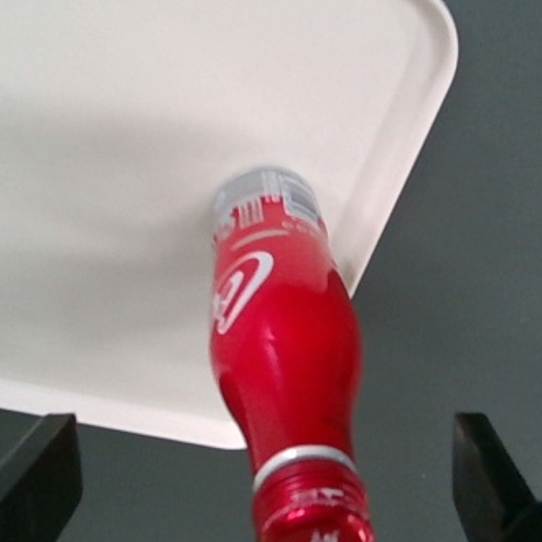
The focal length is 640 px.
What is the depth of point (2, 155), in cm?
27.9
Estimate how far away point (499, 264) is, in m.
0.34
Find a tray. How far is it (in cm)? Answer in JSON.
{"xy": [33, 42], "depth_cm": 26.2}
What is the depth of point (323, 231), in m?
0.26
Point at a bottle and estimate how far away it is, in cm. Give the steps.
Pixel: (285, 338)
Opposite edges: (219, 384), (359, 374)
Size in the image = √((359 − 219)² + (384 − 374)²) = 140 px
True size ≈ 4.2 cm
Depth = focal length × true size / size in the image = 640 × 4.2 / 140 = 19.2 cm
